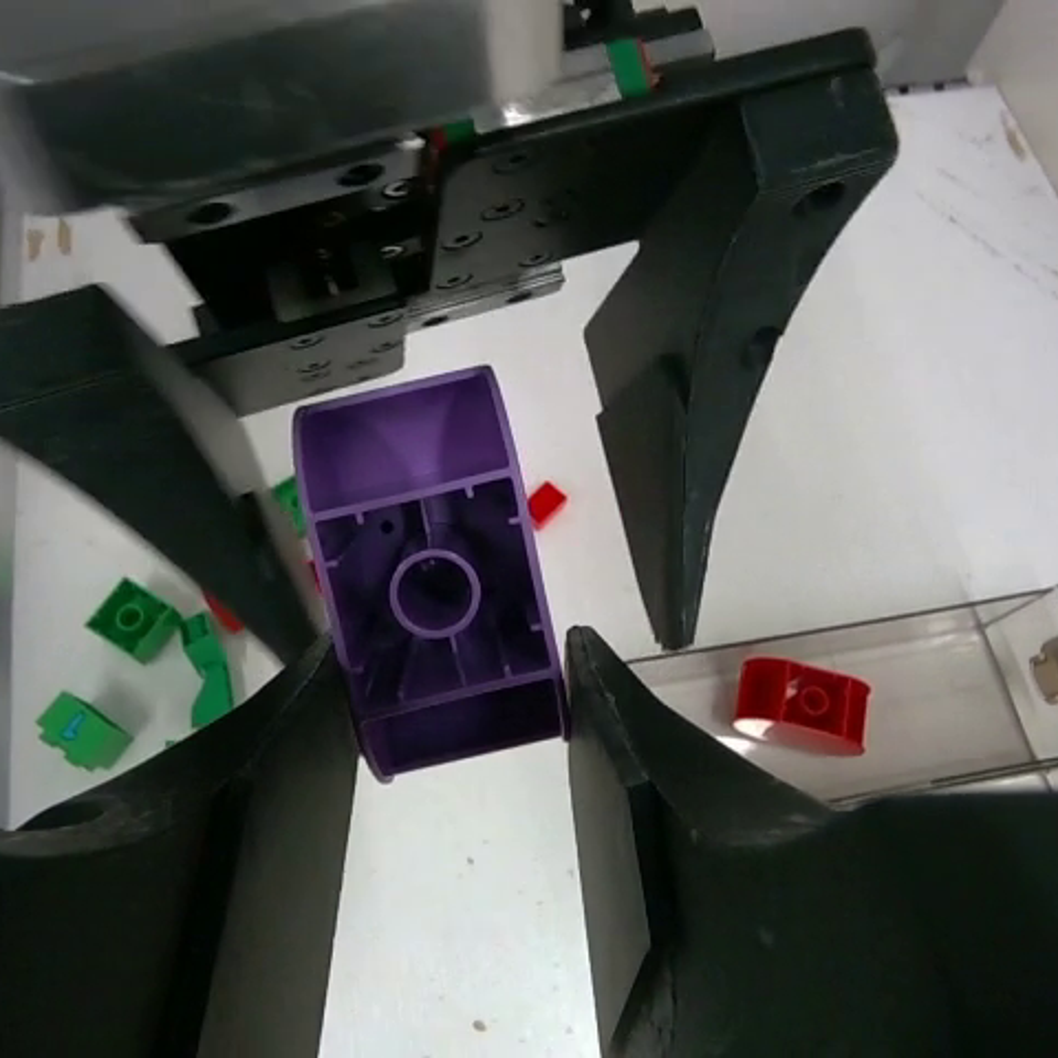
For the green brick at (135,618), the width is 3.7 cm.
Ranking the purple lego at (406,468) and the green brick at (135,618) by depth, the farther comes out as the green brick.
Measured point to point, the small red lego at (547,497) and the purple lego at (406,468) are 34.7 cm apart.
